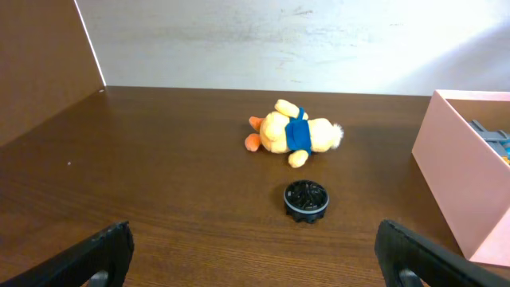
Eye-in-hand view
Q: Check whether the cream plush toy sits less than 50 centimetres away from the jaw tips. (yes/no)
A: Yes.
